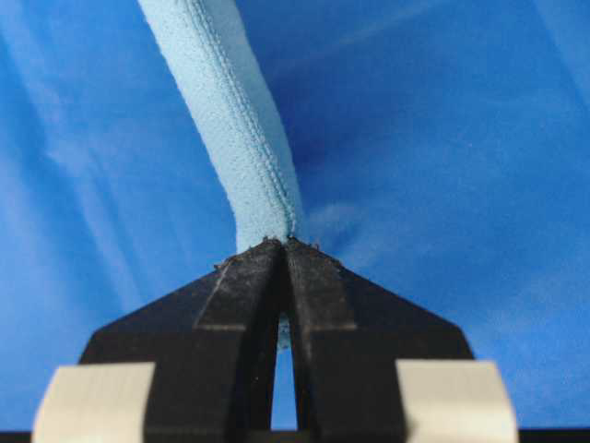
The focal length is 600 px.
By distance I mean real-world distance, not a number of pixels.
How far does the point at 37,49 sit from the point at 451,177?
0.754 feet

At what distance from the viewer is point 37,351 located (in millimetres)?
308

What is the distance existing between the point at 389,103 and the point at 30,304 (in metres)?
0.213

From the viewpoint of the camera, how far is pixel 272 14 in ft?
1.030

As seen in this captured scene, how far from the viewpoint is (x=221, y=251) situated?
0.306 meters

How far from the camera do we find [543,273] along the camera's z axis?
0.978 ft

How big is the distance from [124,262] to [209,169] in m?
0.065

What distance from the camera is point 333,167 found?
308 millimetres

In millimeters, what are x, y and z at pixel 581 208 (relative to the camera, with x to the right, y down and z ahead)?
(145, -11, 299)

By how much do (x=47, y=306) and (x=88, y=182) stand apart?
0.068m

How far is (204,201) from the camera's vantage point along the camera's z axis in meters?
0.311

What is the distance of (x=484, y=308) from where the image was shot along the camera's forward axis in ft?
0.981

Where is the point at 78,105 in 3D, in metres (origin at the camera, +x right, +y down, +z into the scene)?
(-0.113, -0.066, 0.319)

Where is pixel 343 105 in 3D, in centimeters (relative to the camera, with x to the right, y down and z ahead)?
(2.7, -6.4, 30.9)

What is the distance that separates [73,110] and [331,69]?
0.455 feet

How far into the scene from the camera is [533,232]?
30.0cm

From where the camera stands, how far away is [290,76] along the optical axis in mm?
311

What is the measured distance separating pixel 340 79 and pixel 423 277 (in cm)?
11.0
